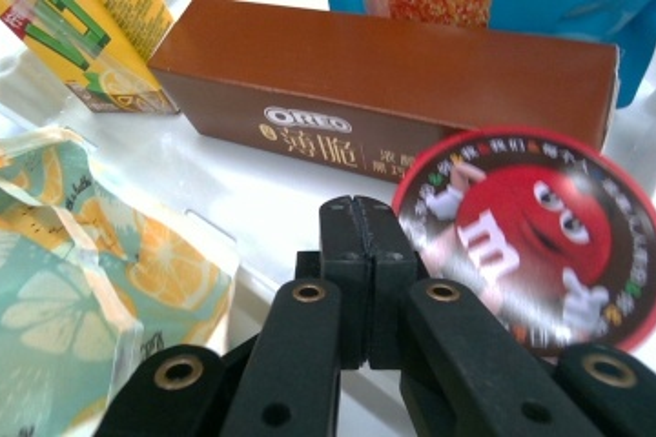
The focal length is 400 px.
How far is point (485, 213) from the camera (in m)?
0.116
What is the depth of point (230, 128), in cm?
20.5
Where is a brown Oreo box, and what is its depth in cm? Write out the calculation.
Location: (381, 86)
Endpoints: (154, 71), (607, 125)
Apparent span = √((607 − 154)² + (125 − 71)²) = 456 px
True span ≈ 18.4 cm
Depth = focal length × true span ÷ apparent span = 400 × 18.4 ÷ 456 = 16.1 cm
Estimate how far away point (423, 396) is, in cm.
7.1
